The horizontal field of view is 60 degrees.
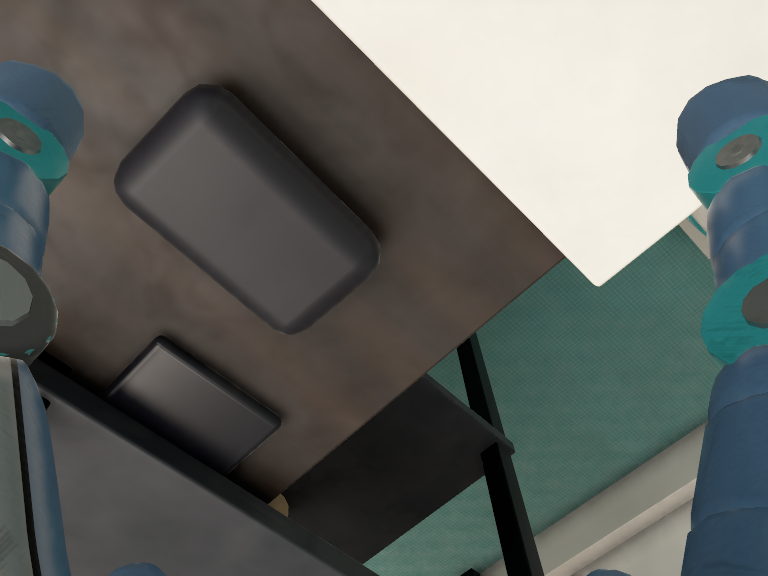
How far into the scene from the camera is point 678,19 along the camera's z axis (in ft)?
0.802

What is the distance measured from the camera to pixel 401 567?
4.894 feet

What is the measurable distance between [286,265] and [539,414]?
111.7 cm

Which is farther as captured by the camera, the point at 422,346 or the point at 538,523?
the point at 538,523

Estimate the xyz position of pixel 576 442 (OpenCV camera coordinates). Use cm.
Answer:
(38.4, 30.8, 133.2)

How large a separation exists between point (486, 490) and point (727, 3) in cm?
126.2

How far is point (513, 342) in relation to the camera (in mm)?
1214

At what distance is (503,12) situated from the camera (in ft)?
0.793

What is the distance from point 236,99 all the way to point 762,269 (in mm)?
213

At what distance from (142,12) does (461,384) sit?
42.40 inches

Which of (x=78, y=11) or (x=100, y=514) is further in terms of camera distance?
(x=100, y=514)

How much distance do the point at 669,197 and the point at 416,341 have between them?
126 mm

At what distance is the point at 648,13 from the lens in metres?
0.243

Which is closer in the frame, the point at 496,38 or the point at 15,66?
the point at 15,66

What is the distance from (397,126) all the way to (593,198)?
0.087 meters

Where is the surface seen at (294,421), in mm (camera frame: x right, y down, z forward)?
(-45, 67, 334)

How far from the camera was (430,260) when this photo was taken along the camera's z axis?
0.294 metres

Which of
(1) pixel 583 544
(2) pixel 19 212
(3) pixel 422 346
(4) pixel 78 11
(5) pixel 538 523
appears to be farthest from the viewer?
(5) pixel 538 523

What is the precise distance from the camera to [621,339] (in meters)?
1.218

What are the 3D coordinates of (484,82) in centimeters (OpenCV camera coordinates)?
(3.8, -7.8, 25.3)

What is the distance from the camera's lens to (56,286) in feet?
0.966

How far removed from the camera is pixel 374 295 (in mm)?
301

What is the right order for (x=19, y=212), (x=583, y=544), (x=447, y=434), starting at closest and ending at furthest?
(x=19, y=212) < (x=447, y=434) < (x=583, y=544)
